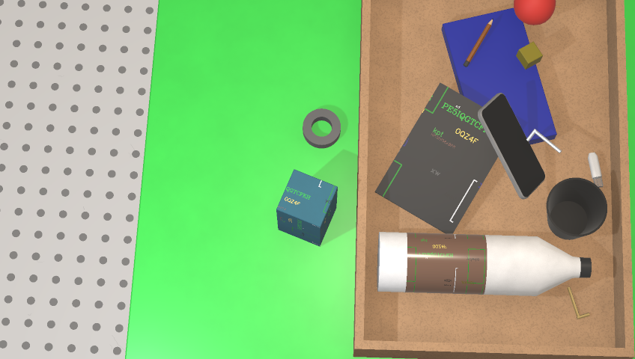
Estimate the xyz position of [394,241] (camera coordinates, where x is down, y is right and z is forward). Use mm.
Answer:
(91, 111, 2135)

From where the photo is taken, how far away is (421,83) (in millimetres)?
2288

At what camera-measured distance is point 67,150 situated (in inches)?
117.00

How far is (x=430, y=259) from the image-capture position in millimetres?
2122

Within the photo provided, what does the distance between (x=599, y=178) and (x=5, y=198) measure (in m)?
1.270

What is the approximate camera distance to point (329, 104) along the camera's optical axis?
89.81 inches

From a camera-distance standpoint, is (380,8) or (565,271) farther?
(380,8)

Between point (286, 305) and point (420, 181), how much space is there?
0.275 m

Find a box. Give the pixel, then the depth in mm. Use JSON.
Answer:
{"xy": [499, 69], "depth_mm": 2266}

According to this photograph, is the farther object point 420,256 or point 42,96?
point 42,96

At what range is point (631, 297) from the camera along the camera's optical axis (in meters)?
2.124

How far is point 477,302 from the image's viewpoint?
219.4 cm

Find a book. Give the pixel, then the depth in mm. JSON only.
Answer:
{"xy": [441, 161], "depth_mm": 2219}

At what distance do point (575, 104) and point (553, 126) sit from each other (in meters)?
0.065

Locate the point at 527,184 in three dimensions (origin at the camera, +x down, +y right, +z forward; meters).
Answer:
(0.007, 0.314, 2.198)

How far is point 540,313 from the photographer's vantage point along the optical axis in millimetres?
2190

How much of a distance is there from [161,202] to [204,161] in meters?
0.092

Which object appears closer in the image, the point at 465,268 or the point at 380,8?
the point at 465,268

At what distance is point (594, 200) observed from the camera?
2187 millimetres
